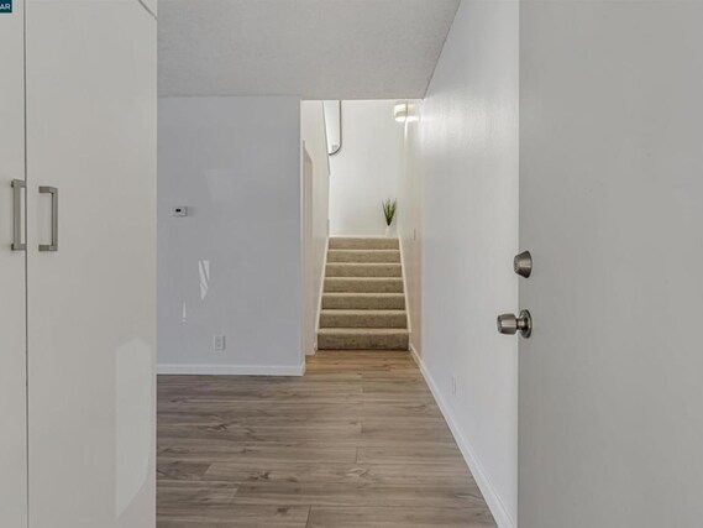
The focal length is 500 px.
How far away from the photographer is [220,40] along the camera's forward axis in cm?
312

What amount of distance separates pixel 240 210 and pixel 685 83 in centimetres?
390

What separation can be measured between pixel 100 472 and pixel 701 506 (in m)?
1.23

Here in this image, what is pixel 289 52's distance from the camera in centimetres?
330

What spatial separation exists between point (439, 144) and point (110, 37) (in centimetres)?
245

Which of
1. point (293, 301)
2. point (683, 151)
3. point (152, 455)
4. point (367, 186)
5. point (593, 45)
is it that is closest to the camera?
point (683, 151)

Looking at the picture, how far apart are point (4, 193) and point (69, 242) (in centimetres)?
21

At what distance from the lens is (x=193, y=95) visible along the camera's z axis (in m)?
4.21

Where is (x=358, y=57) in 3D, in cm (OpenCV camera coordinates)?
(5, -138, 336)

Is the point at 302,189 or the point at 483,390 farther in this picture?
the point at 302,189

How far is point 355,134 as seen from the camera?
7.87m

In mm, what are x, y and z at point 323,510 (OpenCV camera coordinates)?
(-111, 964, 1967)

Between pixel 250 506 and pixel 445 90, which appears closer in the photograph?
pixel 250 506

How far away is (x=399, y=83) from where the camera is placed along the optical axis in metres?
3.86

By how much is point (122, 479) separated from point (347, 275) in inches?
204

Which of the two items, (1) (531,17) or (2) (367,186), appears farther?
(2) (367,186)

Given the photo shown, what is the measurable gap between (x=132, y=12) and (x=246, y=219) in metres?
2.90

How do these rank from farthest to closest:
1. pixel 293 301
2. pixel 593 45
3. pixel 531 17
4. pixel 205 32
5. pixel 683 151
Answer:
pixel 293 301 → pixel 205 32 → pixel 531 17 → pixel 593 45 → pixel 683 151

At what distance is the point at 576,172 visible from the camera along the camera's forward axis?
0.83 m

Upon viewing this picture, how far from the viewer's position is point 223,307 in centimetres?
424

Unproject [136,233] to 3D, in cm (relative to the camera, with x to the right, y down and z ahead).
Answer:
(-60, -9, 140)

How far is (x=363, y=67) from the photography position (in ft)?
11.6

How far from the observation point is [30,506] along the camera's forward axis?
39.0 inches
